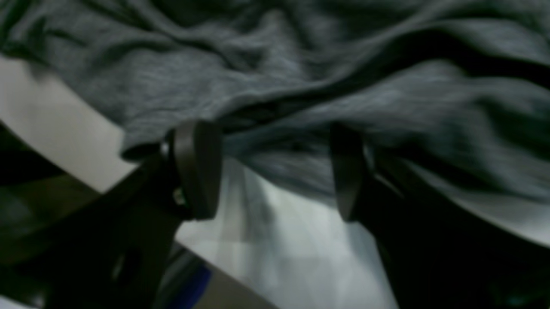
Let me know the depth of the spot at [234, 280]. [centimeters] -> 16.1 cm.
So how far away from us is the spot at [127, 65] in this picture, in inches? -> 5.4 in.
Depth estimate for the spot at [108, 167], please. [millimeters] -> 173 mm.
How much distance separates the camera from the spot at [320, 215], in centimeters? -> 14.3 cm.
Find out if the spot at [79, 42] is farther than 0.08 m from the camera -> Yes.
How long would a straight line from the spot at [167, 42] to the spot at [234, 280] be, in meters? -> 0.155 m.
